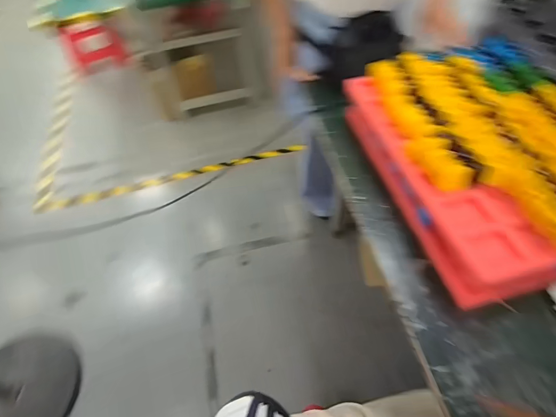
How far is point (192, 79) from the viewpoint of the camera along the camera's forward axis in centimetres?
196.2

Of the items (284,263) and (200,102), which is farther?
(200,102)

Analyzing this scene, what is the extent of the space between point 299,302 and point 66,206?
4.244ft

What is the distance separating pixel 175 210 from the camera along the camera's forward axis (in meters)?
1.548

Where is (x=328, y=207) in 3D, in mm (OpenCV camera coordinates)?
(218, -6, 1387)

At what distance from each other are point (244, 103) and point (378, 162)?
4.781 ft

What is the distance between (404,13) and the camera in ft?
2.777

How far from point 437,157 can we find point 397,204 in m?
0.119

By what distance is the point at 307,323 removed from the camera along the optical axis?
4.011 feet

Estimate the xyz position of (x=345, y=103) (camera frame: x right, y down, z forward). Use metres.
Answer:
(0.147, -0.230, 0.699)

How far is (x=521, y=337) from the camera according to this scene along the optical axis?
19.27 inches

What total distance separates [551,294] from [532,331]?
6.6 centimetres

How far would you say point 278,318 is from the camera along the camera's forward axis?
1.254 m

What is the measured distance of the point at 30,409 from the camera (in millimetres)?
1105

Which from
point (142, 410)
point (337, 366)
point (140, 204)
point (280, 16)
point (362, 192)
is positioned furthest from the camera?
point (140, 204)

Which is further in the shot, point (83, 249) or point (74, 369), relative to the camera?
point (83, 249)

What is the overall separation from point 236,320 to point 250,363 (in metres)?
0.167

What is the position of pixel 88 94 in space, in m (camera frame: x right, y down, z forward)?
(-1.098, -0.659, 1.897)

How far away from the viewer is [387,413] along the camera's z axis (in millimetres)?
593

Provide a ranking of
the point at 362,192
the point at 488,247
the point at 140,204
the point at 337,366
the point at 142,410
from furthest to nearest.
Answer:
the point at 140,204
the point at 142,410
the point at 337,366
the point at 362,192
the point at 488,247

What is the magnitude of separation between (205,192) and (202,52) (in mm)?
867

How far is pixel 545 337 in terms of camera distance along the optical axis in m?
0.486

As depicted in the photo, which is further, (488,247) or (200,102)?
(200,102)
